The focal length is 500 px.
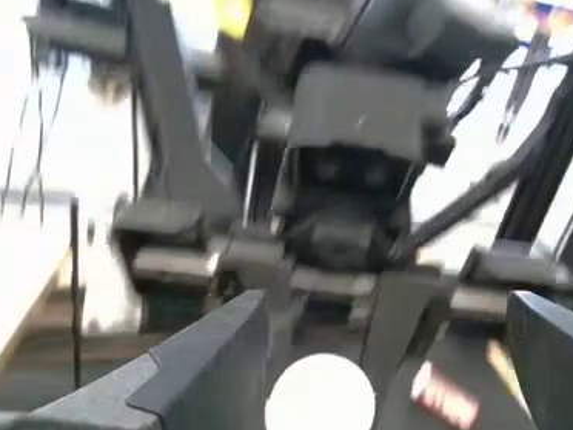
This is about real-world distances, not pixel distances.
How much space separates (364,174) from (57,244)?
9.51 inches

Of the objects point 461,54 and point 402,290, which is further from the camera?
point 461,54

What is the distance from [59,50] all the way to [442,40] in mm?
847

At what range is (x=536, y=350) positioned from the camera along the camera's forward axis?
8.6cm

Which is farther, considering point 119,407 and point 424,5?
point 424,5

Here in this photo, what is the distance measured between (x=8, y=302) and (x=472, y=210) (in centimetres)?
40.3

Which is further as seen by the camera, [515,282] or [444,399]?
[444,399]

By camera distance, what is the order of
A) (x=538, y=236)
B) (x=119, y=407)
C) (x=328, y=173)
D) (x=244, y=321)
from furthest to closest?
(x=538, y=236), (x=328, y=173), (x=244, y=321), (x=119, y=407)

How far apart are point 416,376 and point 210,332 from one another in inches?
17.06

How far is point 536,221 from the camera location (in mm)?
515

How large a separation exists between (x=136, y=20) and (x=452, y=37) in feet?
1.026

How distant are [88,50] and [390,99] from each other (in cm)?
82.0

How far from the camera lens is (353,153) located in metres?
0.187

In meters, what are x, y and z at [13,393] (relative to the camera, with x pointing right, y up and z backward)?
(-0.216, -0.142, -0.413)

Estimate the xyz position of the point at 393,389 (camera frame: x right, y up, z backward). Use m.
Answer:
(0.106, -0.173, -0.480)

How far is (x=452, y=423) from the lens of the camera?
45.2 cm

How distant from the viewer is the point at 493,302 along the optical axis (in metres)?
0.204

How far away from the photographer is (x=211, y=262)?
0.207 meters

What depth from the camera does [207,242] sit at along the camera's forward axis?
0.699 ft

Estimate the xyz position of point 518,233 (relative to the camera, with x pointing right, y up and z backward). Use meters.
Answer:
(0.256, -0.020, -0.526)

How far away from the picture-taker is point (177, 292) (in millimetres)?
223

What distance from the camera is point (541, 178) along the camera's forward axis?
0.490m

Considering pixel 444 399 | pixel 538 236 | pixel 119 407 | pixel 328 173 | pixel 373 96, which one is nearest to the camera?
pixel 119 407
